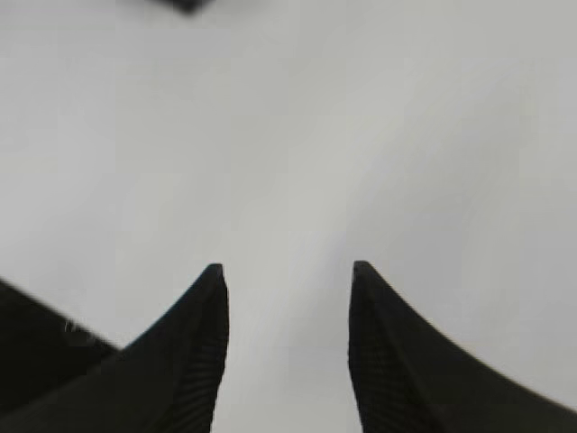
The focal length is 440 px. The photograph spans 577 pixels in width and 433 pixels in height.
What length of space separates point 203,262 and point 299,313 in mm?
73

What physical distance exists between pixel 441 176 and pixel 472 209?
3.2 cm

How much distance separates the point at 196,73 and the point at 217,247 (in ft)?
0.395

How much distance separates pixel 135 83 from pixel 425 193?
0.214 meters

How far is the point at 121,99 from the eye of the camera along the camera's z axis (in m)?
0.299

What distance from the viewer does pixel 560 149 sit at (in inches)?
12.81

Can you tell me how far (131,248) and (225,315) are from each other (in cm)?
19.6

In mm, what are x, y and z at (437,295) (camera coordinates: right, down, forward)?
(101, 66, 305)

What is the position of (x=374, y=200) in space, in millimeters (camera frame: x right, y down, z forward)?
(59, 1, 309)

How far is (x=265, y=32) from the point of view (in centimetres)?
31.2

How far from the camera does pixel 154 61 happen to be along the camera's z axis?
30.3 centimetres

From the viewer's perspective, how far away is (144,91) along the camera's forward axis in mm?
301

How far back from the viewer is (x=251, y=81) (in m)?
0.309

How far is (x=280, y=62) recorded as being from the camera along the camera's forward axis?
0.312 meters

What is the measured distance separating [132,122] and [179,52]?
2.28 inches

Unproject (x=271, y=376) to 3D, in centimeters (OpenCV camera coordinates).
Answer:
(-1.2, 11.5, 28.8)

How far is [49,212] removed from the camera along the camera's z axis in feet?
0.945

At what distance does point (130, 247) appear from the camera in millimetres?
290
